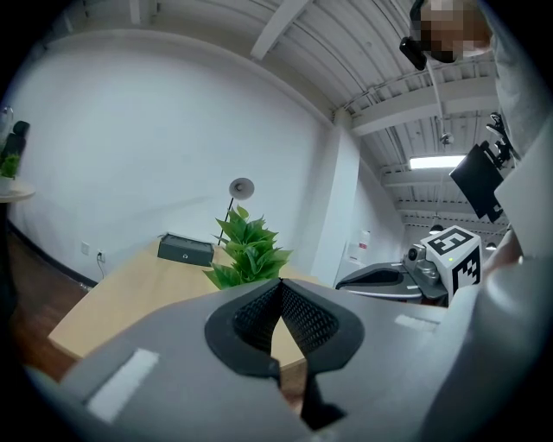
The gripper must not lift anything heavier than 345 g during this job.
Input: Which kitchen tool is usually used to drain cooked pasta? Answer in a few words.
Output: A colander
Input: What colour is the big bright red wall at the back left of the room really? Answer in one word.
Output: White
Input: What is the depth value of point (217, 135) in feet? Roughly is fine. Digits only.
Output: 3
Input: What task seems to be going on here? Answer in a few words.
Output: Reaching toward a plant on a table
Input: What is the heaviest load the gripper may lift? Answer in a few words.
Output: 345 g
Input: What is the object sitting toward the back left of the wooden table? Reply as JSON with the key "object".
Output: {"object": "dark box"}
